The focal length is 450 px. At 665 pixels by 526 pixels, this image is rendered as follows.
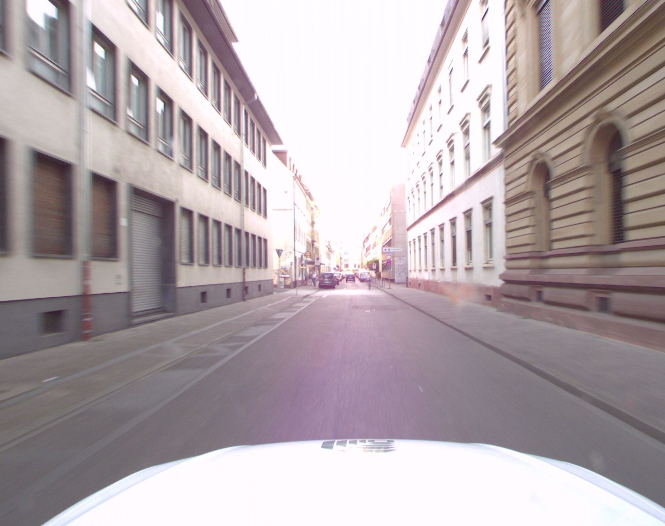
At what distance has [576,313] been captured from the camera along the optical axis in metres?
10.1

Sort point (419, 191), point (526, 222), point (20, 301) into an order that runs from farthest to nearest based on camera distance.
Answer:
point (419, 191)
point (526, 222)
point (20, 301)

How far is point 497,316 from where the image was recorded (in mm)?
13934

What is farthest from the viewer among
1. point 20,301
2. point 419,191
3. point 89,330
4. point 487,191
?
point 419,191

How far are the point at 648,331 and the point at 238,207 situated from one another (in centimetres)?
1995

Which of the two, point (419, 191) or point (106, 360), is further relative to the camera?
point (419, 191)

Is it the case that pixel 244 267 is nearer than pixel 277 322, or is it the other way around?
pixel 277 322

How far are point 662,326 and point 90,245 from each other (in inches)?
459

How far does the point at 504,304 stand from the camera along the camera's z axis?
49.3ft

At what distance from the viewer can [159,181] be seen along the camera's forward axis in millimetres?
14337

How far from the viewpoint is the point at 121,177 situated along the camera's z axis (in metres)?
12.0

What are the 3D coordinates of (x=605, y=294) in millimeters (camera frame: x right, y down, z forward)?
(5787, 654, 9158)

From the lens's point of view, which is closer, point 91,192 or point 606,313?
point 606,313

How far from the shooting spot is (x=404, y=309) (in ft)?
65.7

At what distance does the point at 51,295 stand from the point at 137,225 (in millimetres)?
4807

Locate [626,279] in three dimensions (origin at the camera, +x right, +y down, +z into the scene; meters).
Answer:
(5.58, 0.31, 8.21)

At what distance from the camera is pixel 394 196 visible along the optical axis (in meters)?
62.1

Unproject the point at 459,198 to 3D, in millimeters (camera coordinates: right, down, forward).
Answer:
(6579, -3260, 22633)

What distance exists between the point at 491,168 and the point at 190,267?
12.2 m

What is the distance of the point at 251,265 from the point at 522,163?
17.0 meters

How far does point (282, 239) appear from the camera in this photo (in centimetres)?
4608

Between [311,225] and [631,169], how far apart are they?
193ft

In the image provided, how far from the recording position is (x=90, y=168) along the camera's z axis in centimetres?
1072
